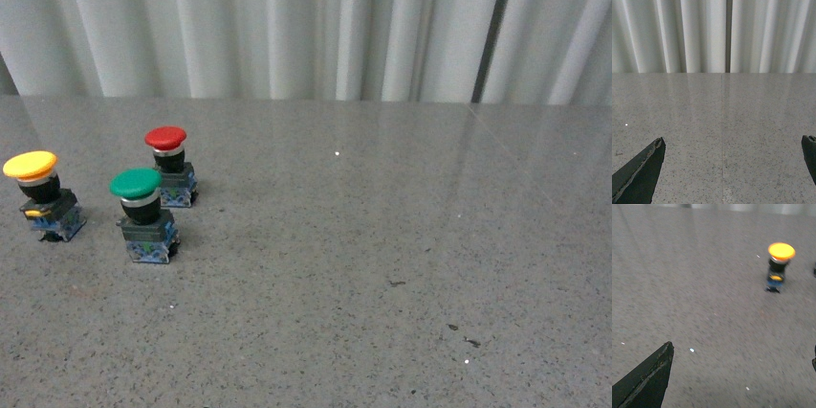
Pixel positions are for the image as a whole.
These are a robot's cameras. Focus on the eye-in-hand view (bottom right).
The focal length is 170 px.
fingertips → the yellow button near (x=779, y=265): 19.3 centimetres
